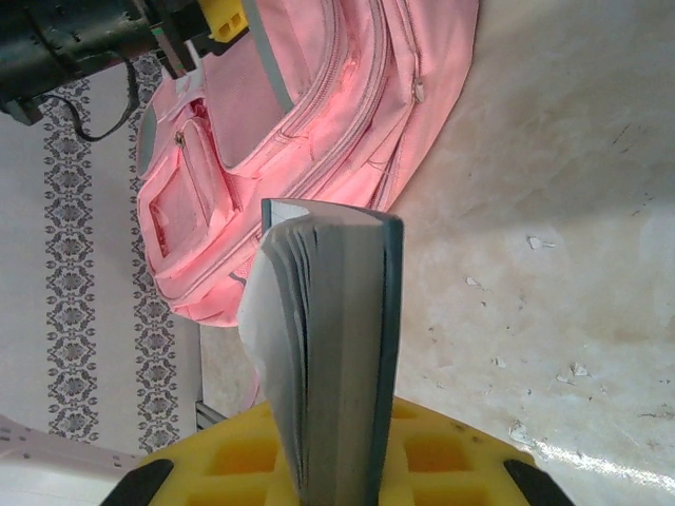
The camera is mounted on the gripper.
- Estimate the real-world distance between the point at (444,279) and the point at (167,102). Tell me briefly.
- Roughly 0.363 meters.
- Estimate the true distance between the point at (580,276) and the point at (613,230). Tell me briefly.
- Close to 0.029 meters.
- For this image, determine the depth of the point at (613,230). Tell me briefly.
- It's roughly 0.205 meters from the lens.
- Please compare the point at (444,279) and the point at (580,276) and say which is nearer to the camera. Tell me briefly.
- Closer: the point at (580,276)
